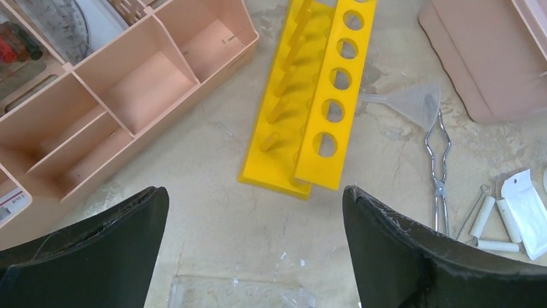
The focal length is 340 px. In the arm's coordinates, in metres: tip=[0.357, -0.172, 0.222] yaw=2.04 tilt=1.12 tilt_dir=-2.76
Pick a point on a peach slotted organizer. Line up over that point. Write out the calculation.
Peach slotted organizer: pixel (42, 141)
Spot straight below the gripper: (224, 215)
Error right in the image ≈ -0.170 m
Error up in the image ≈ 0.061 m
Image right, in the arm's axes = (cos(yaw), sin(yaw)) = (cos(2.04), sin(2.04)) = (-0.452, 0.892)
Image up, in the arm's axes = (-sin(yaw), cos(yaw)) = (-0.892, -0.452)
Move = error right × image right + error up × image up = -0.170 × (-0.452, 0.892) + 0.061 × (-0.892, -0.452) = (0.022, -0.179) m
New position = tip + move = (0.357, -0.172) + (0.022, -0.179) = (0.379, -0.351) m
Length of the move = √(0.022² + (-0.179)²) = 0.180 m
Lined up before the move (within 0.02 m)? 0.180 ≥ 0.02, so no
